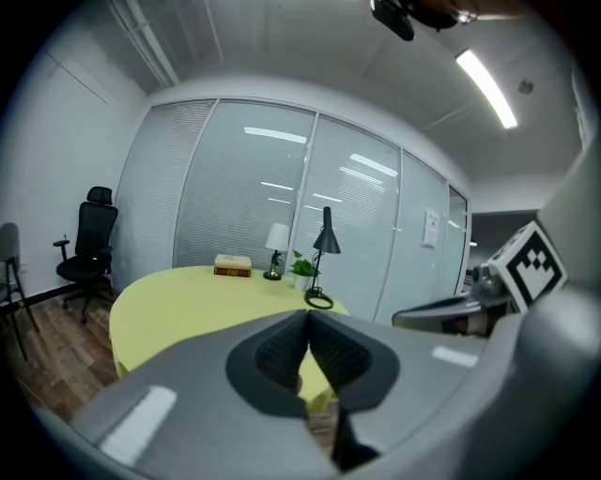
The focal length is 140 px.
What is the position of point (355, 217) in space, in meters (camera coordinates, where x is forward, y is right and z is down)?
(1.320, 0.507, -0.220)

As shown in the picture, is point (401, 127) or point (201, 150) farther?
point (401, 127)

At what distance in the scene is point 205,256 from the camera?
1.11 metres

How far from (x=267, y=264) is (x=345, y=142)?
1.45 meters

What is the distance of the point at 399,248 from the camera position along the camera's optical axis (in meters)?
1.43

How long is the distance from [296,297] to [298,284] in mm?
110

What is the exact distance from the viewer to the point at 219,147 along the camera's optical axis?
3.534ft

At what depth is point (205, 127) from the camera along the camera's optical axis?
1027 mm

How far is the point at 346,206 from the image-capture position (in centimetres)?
130.0

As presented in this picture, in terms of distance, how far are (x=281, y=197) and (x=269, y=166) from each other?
312mm

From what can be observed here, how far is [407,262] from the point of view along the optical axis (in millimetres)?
1463

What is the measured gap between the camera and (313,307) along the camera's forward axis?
61.8 cm

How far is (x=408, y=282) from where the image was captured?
4.890 feet

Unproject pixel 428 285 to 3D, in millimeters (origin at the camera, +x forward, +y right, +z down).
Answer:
(1580, 1793, 660)

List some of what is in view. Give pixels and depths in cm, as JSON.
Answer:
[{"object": "table", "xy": [178, 301], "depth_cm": 39.9}]

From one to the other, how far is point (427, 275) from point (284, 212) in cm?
205.8

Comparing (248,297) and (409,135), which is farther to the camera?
(409,135)

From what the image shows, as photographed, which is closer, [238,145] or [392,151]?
[238,145]
